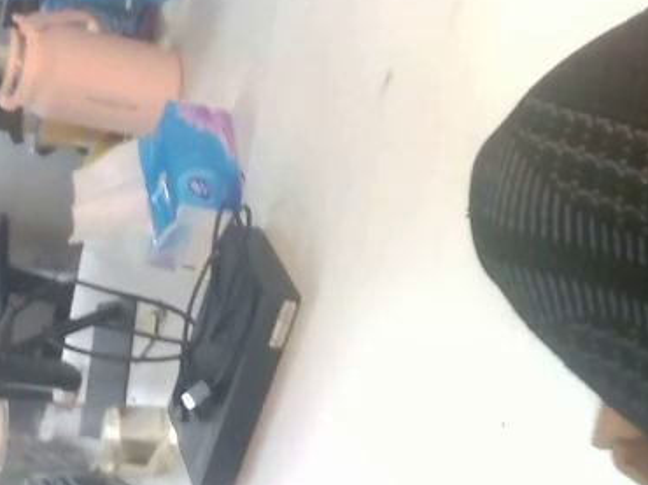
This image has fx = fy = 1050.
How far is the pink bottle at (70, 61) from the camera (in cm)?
111.6
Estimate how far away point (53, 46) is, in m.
1.04
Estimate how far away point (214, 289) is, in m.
0.83
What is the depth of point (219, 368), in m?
0.81
